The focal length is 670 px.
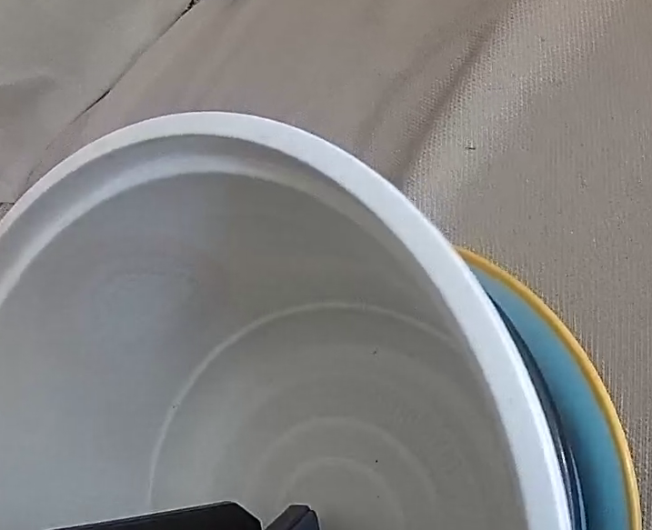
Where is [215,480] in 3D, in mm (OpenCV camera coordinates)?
(-30, 54, 169)

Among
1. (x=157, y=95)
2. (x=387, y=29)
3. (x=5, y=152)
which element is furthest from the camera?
(x=5, y=152)

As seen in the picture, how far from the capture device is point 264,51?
402 millimetres

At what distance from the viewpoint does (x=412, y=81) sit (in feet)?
0.92

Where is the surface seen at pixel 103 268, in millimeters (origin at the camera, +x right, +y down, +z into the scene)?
(-53, 0, 155)

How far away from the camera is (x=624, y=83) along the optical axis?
0.693ft

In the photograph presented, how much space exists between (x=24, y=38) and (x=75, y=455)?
0.58 m

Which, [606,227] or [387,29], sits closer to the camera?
[606,227]

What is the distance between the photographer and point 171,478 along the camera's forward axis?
0.563 feet

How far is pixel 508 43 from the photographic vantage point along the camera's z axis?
9.54 inches

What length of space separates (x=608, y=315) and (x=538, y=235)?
38 millimetres

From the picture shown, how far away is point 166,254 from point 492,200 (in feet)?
0.39

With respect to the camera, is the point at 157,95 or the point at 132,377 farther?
the point at 157,95

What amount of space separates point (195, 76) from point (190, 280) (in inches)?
12.98

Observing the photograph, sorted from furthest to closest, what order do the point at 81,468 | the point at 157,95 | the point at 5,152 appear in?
the point at 5,152 → the point at 157,95 → the point at 81,468

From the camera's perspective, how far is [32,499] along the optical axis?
0.16m

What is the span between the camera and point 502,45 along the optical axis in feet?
0.80

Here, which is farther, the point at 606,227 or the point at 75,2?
the point at 75,2

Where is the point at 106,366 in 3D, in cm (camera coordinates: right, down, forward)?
(-5.6, 2.4, 16.6)

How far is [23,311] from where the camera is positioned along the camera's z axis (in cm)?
15.8

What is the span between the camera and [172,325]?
0.16m

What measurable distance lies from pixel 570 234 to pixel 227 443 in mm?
118

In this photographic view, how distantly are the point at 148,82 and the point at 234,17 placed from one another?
90 mm
